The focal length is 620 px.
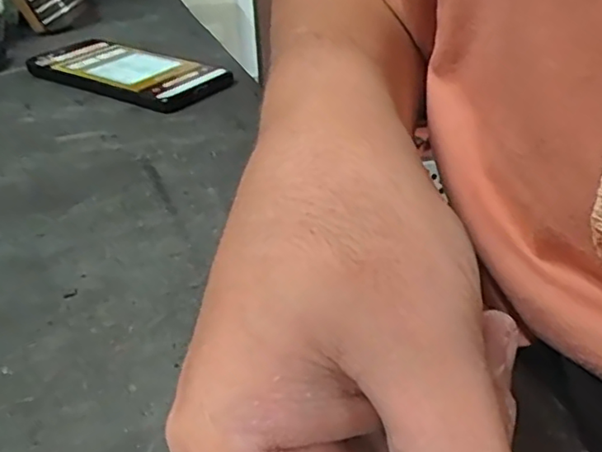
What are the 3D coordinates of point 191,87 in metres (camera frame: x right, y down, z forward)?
(-0.080, -0.102, 0.458)

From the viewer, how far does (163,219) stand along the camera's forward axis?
1.045 feet

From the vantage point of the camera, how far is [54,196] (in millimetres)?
339

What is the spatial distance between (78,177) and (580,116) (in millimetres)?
271

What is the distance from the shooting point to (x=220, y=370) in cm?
13.3

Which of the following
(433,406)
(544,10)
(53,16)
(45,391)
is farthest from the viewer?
(53,16)

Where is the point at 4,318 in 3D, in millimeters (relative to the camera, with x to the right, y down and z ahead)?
(-120, 38, 253)

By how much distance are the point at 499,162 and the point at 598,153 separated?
0.159 feet

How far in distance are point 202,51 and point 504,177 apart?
551 millimetres

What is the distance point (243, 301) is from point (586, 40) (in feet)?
0.417

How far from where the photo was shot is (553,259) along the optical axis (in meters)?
0.224

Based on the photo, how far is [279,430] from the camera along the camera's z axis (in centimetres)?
12.7

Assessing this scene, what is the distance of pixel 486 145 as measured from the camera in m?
0.239

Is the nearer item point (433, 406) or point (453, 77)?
point (433, 406)

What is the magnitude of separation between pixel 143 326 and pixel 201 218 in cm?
8.1

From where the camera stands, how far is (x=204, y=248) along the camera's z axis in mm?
290

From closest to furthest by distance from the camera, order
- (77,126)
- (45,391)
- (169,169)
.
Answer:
(45,391) < (169,169) < (77,126)

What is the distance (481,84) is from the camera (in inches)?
9.36

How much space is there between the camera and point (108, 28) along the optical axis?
683mm

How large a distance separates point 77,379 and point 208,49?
0.567 meters

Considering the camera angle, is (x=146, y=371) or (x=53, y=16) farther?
(x=53, y=16)

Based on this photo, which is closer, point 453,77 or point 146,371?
point 146,371

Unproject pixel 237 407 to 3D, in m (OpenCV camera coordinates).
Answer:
(-0.013, 0.037, 0.128)
